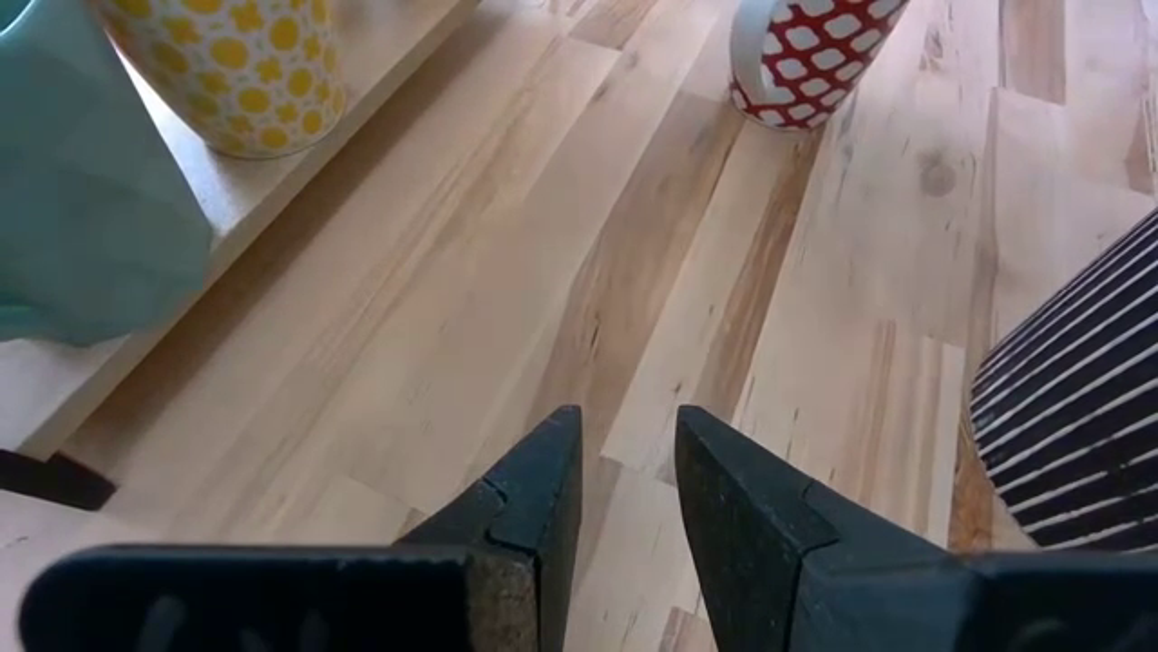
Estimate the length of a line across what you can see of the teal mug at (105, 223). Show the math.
Real span ~ 9.4 cm
Edges: (105, 37), (105, 337)
Span in the image = 337 - 37 = 300 px
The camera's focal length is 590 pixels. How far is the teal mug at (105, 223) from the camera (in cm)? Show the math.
Distance = focal length * real span / span in the image = 590 * 9.4 / 300 = 18.5 cm
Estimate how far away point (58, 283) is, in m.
0.169
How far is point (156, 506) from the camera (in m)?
0.214
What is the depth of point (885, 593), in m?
0.048
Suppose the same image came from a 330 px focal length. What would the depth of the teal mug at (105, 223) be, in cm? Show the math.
Distance = focal length * real span / span in the image = 330 * 9.4 / 300 = 10.3 cm
